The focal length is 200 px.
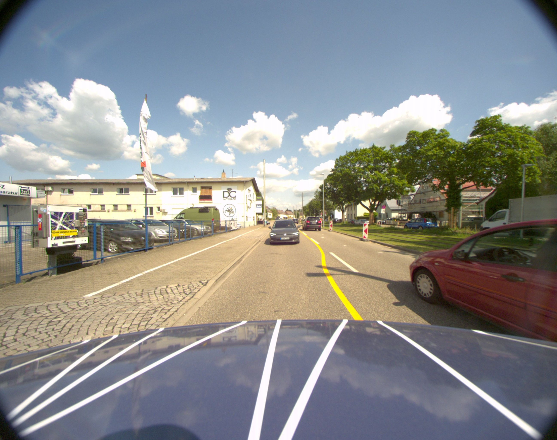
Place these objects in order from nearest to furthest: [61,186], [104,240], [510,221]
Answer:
[104,240]
[510,221]
[61,186]

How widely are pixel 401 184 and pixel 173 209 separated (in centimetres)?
3511

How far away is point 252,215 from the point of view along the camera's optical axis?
117 ft

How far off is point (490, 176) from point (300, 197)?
2018 inches

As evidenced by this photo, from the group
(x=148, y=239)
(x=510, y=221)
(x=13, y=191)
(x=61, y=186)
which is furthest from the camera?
(x=61, y=186)

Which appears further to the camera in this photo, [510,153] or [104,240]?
[510,153]

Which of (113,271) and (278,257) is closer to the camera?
(113,271)

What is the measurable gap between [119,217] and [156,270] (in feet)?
107

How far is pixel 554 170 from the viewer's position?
53.4ft

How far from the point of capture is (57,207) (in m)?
30.9

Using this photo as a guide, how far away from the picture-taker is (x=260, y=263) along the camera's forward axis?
7257 mm

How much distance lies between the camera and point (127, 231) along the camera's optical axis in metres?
7.37

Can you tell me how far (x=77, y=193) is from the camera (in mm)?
30833

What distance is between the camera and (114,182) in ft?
98.4

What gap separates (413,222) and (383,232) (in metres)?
5.60

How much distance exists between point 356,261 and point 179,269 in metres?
6.12

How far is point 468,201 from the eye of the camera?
3184 cm

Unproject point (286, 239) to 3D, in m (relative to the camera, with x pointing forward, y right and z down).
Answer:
(10.94, 0.38, 0.99)

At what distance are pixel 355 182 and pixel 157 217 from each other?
3389 cm

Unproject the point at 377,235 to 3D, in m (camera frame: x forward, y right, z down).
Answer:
(17.18, 8.58, 1.20)

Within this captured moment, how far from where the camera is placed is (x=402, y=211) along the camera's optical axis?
5288 centimetres

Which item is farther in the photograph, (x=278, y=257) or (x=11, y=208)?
(x=11, y=208)

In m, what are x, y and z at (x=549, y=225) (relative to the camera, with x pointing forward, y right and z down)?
(11.31, 15.60, 0.20)
